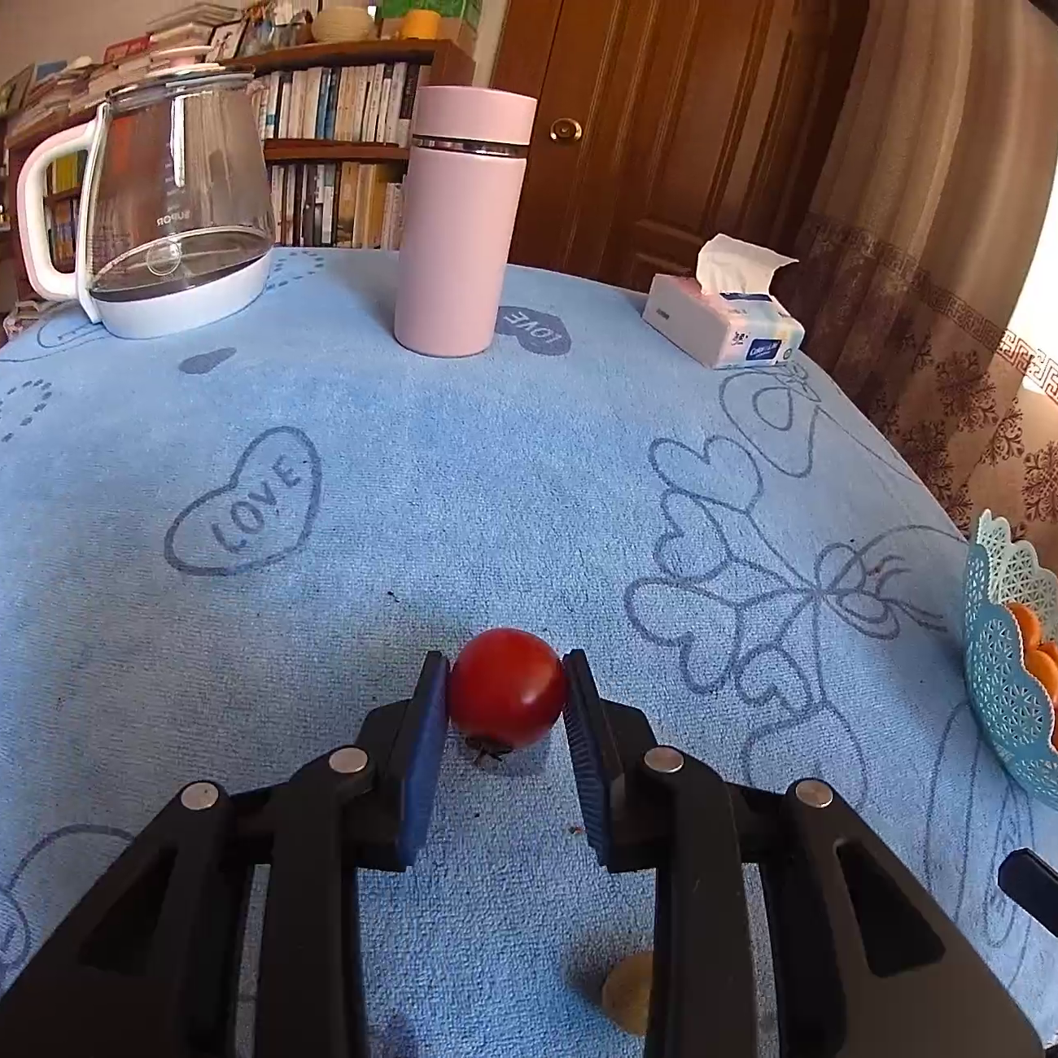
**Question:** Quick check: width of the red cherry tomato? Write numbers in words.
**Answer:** One inch.

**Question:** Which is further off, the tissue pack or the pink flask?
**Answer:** The tissue pack.

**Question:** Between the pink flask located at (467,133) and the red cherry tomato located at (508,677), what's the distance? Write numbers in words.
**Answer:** Ten inches.

